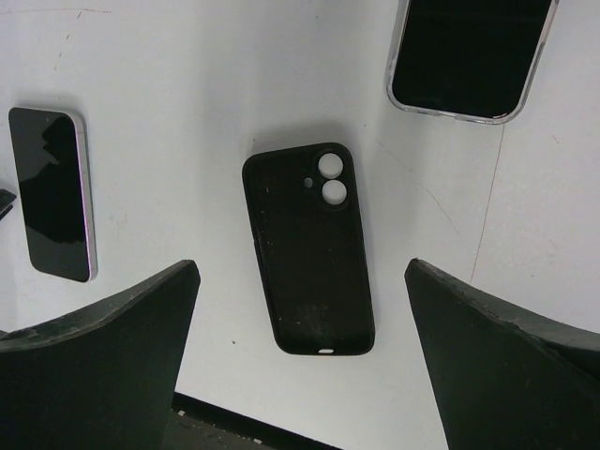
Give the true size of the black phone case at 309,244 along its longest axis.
15.3 cm
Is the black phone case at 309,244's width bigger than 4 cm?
Yep
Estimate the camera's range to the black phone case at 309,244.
25.8 cm
